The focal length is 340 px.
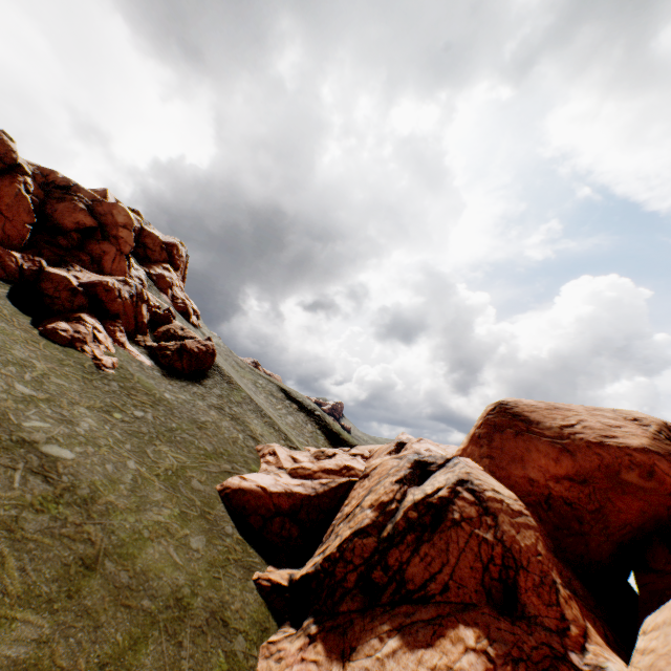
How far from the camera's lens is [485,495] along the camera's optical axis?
16.4m

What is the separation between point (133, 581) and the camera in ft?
46.6

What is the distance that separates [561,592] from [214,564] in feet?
52.6

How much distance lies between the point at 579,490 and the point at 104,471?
82.6 ft

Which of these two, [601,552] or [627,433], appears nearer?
[601,552]

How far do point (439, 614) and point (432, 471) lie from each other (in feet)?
23.8

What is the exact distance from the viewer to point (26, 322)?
25.6m

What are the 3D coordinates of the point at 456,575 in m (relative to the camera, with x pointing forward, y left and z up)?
(14.46, -5.22, -10.33)

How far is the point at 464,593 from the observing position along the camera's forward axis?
45.3 feet

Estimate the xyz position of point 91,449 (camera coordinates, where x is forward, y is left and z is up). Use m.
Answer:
(18.98, 13.79, -6.44)

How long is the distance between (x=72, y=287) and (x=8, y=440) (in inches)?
786

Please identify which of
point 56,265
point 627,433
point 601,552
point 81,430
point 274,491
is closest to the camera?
point 601,552

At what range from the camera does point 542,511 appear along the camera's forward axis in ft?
57.2

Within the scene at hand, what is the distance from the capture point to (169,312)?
44.3 meters

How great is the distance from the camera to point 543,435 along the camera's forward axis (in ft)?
61.4

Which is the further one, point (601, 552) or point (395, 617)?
point (601, 552)

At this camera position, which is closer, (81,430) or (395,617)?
(395,617)

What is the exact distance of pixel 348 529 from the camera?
60.2ft

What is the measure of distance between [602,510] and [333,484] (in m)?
15.5

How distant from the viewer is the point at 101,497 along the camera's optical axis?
16.6 meters

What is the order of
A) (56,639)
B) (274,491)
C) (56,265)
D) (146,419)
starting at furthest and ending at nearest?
(56,265) → (146,419) → (274,491) → (56,639)

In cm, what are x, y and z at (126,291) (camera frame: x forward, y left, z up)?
(3553, 2215, 461)

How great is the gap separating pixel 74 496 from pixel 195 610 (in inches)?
301
